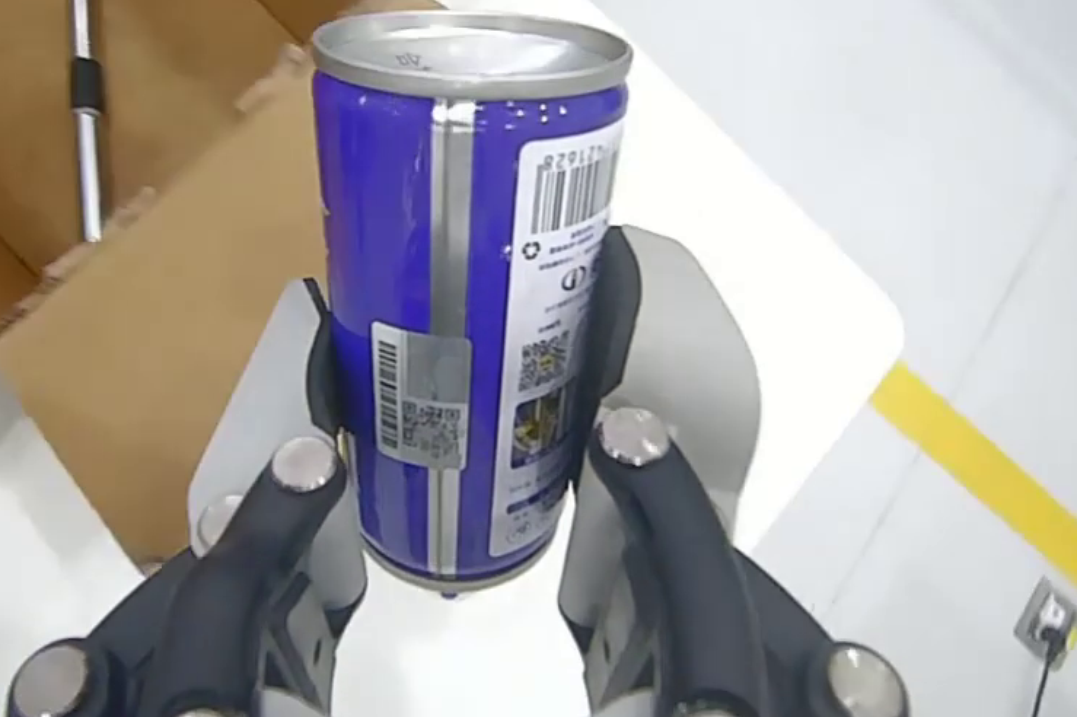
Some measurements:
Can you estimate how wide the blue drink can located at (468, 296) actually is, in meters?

About 0.038 m across.

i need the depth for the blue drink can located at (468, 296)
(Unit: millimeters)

Estimated at 92 mm.

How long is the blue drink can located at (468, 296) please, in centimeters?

Roughly 9.0 cm.

